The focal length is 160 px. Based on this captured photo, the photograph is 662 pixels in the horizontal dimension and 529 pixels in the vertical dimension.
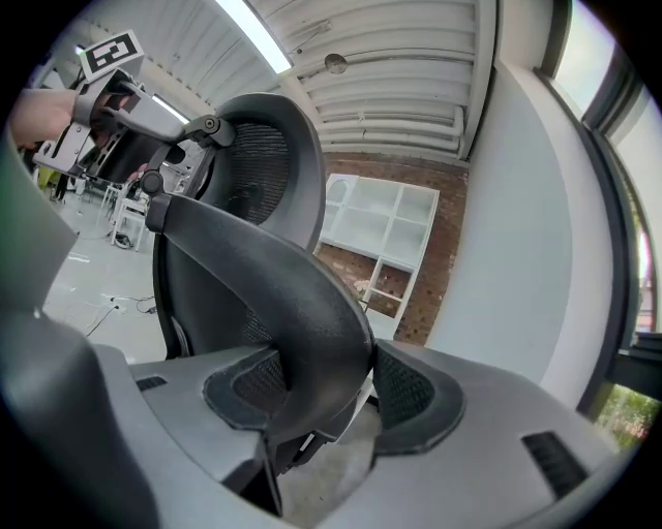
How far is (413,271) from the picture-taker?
42.83 inches

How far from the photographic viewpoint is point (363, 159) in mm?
1744

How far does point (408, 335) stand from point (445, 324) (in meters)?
0.391

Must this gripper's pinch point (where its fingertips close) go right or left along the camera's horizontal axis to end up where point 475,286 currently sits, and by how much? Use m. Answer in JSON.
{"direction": "right", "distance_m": 0.777}

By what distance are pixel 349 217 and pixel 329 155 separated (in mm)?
1270

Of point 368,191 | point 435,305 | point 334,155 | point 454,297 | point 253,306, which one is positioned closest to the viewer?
point 253,306

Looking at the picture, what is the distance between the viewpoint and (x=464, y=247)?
100.8 cm

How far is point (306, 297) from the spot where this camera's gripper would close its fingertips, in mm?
53

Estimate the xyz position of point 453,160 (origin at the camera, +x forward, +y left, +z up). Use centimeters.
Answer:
(127.2, -131.2, 110.8)

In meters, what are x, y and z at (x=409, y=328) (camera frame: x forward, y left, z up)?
(1.227, -0.662, -0.576)

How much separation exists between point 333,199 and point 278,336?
1470mm

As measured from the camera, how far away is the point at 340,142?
67.43 inches

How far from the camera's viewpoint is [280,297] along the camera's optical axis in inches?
2.66

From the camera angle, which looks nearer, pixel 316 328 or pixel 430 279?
pixel 316 328

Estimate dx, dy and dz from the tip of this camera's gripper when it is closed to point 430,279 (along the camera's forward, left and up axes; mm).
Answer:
(1134, -865, -100)

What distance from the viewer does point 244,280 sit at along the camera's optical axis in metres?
0.066

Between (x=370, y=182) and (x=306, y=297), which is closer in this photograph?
(x=306, y=297)

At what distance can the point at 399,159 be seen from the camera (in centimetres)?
155.9

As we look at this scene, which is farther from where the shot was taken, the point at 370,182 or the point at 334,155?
the point at 334,155

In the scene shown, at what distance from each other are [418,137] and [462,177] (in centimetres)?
62.7

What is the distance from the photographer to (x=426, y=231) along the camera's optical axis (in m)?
1.054

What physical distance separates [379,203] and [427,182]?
0.614 meters

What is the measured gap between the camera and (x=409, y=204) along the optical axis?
4.311ft

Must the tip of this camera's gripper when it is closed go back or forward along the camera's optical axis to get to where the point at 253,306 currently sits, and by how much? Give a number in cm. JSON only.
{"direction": "back", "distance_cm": 3.9}

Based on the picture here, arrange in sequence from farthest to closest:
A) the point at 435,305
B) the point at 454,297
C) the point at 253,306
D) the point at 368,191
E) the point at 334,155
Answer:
the point at 334,155 → the point at 368,191 → the point at 435,305 → the point at 454,297 → the point at 253,306

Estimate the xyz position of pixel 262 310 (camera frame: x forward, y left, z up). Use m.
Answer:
(0.068, 0.033, -0.023)

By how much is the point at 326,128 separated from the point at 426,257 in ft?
5.916
